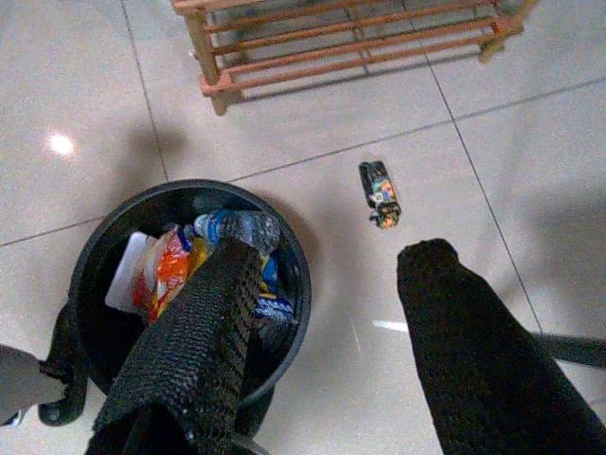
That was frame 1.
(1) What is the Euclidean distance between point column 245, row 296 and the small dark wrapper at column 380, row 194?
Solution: approx. 61.0 centimeters
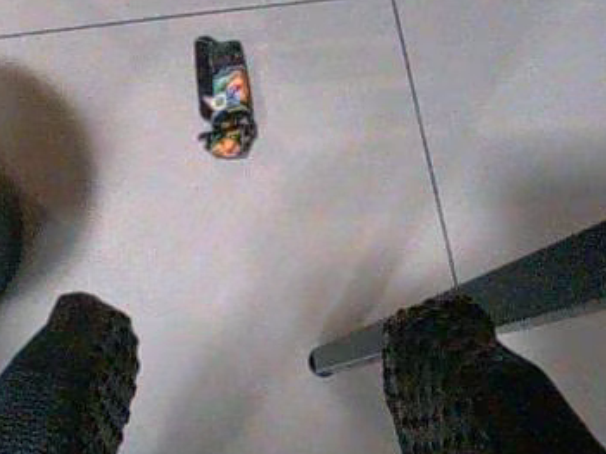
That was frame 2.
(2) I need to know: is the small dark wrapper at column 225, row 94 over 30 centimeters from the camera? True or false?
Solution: true
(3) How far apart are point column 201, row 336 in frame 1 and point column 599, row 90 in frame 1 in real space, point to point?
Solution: approx. 96.9 centimeters
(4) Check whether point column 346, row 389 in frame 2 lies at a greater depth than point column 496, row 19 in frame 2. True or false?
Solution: false
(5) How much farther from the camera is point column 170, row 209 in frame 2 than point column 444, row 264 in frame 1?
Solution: 58.1 centimeters
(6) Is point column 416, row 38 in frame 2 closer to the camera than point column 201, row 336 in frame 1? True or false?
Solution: false
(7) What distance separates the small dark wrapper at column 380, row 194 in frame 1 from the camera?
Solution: approx. 67.1 centimeters
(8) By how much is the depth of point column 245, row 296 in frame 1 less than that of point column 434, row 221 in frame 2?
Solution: 62.5 centimeters
